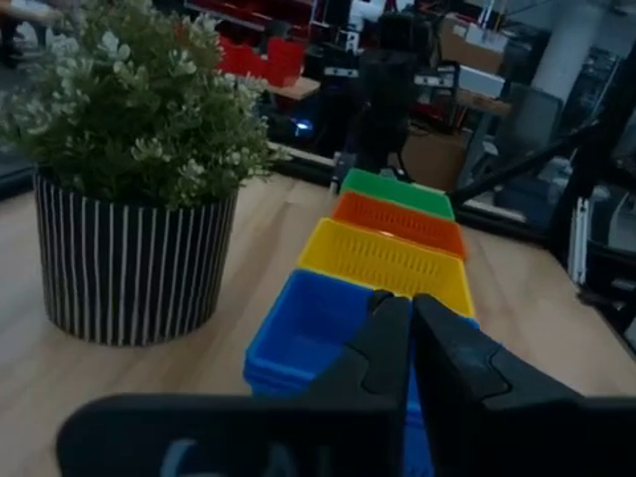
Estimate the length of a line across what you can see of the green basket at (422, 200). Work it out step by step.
Real span ≈ 14.9 cm
Edges: (346, 177), (451, 208)
Span in the image = √((451 − 346)² + (208 − 177)²) = 109 px
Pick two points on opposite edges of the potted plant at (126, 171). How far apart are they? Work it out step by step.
Real span ≈ 15.7 cm
Edges: (38, 209), (259, 116)
Span in the image = √((259 − 38)² + (209 − 116)²) = 240 px
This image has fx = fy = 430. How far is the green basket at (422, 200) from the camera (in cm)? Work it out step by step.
Distance from the camera = focal length × real span ÷ span in the image = 430 × 14.9 ÷ 109 = 58.8 cm
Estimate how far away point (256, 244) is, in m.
0.510
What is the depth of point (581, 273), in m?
0.724
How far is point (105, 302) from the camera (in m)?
0.299
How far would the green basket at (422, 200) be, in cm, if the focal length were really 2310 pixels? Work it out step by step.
Distance from the camera = focal length × real span ÷ span in the image = 2310 × 14.9 ÷ 109 = 315.8 cm
